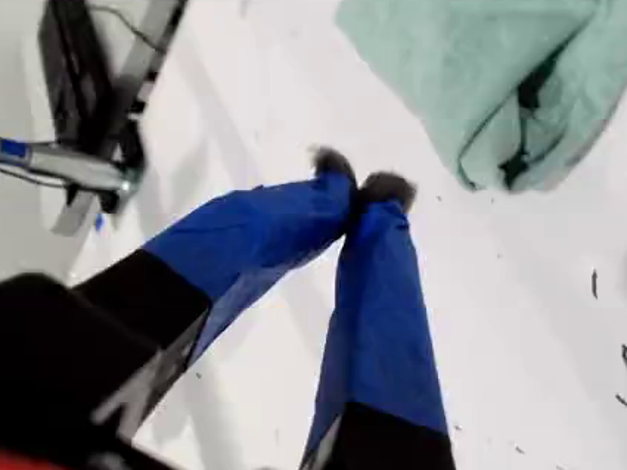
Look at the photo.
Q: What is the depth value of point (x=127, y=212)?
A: 75.1 cm
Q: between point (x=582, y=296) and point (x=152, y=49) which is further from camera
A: Point (x=152, y=49)
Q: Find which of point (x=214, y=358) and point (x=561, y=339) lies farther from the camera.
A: Point (x=214, y=358)
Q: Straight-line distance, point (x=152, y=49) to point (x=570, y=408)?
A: 57.0 cm
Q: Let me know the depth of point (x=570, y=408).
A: 30.7 cm
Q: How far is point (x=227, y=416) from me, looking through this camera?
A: 53.6 cm
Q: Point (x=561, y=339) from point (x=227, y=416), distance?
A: 29.5 cm
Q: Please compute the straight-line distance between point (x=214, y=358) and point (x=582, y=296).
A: 32.7 cm
